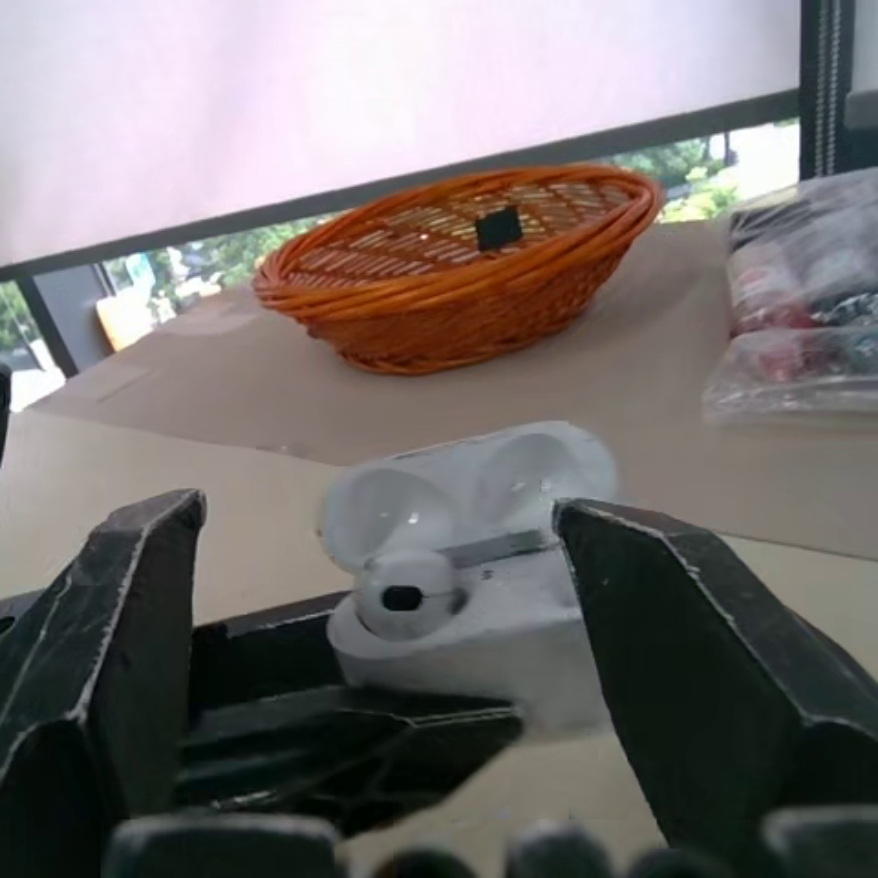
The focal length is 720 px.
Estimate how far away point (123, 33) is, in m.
0.942
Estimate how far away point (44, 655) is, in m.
0.063
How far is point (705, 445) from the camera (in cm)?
32.1
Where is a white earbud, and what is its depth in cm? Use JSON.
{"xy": [410, 595], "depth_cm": 11.4}
